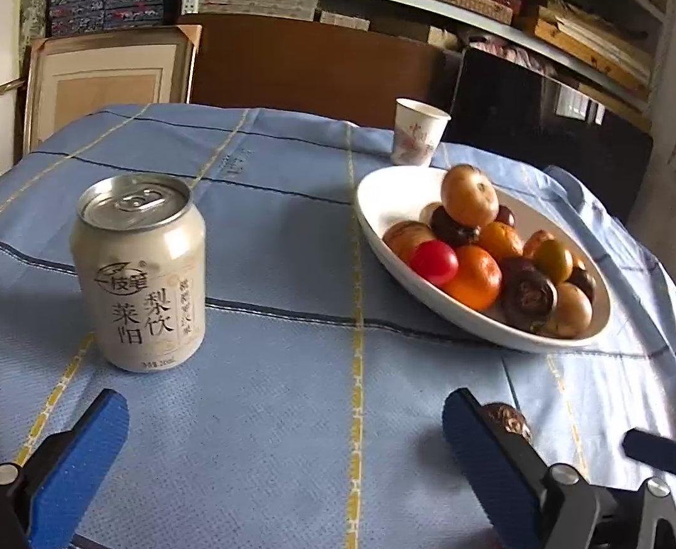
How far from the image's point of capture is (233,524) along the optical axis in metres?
0.14

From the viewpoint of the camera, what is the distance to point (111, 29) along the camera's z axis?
0.99 m

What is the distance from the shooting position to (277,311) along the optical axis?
24.2cm

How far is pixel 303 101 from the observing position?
3.953ft

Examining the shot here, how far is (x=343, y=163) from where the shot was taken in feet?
1.53

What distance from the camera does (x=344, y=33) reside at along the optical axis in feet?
3.58

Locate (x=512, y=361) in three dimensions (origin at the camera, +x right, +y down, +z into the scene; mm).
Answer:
(126, 60, 254)

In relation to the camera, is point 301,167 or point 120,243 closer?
point 120,243

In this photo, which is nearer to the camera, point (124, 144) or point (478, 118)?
point (124, 144)

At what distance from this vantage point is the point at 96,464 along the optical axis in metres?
0.08

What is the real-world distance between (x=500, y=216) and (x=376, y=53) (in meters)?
1.03

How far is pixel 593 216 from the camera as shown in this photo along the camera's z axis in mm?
541

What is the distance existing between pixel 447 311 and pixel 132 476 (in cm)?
19.9

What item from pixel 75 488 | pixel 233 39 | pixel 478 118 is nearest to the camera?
pixel 75 488

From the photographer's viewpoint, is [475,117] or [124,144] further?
[475,117]

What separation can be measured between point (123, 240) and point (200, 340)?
3.25 inches

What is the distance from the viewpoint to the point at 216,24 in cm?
103.9

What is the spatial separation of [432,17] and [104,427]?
149.9cm

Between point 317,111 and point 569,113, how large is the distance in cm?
92.7

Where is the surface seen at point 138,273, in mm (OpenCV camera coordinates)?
(-80, -1, 142)

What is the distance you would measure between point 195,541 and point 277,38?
1.31 meters

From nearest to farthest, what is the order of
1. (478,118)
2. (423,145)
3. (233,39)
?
(423,145) → (233,39) → (478,118)

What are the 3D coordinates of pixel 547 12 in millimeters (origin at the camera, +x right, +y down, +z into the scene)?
(812, -952, 1031)
